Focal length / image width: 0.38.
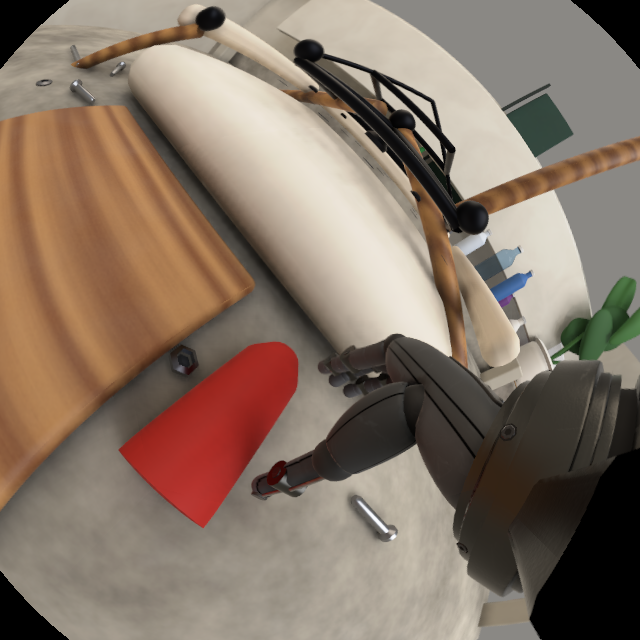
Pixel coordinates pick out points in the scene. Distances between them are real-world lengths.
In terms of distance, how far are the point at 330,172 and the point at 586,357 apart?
198.4cm

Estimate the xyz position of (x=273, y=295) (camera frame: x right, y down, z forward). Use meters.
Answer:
(-0.048, -0.025, 0.249)

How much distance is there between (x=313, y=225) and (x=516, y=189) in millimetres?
468

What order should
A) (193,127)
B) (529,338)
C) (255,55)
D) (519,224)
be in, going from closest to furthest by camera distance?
(193,127)
(255,55)
(519,224)
(529,338)

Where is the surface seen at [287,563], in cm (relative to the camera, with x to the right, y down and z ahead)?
(-2.4, 18.2, 11.7)

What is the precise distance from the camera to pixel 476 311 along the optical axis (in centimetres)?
28.6

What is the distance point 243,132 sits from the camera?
0.175 meters

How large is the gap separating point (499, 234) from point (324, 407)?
154.2 centimetres

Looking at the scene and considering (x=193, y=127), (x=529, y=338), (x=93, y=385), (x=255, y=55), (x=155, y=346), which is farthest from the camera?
(x=529, y=338)

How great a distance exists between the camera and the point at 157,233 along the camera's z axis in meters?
0.153

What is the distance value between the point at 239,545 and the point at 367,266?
0.238 meters

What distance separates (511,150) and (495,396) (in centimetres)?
167.0

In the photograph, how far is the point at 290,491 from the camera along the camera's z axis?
0.297 ft

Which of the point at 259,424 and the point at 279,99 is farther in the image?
the point at 279,99

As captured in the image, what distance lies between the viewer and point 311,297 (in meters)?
0.221

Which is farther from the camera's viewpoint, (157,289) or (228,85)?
(228,85)

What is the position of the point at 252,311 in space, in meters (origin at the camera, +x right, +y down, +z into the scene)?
(-0.062, -0.008, 0.218)

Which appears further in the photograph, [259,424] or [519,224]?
[519,224]

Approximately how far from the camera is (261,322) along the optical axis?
220 millimetres

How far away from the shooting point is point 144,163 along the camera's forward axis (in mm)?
163

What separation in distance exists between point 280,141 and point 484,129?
59.74 inches

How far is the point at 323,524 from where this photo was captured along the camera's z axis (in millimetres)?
157

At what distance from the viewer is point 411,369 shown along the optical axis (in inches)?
3.35
